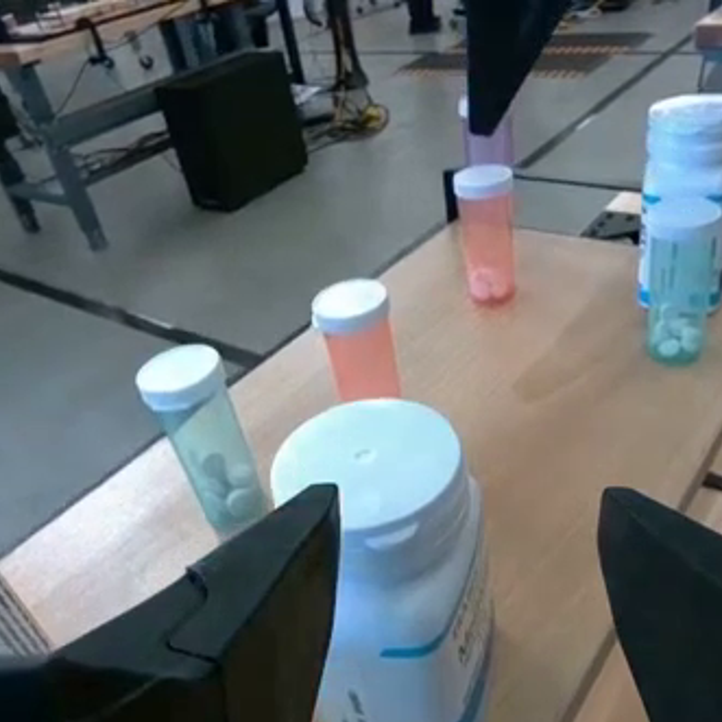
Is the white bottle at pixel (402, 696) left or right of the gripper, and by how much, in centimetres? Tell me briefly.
Roughly 1.4 centimeters left.

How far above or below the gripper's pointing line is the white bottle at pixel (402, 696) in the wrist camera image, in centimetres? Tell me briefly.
5.4 centimeters down in the wrist view.

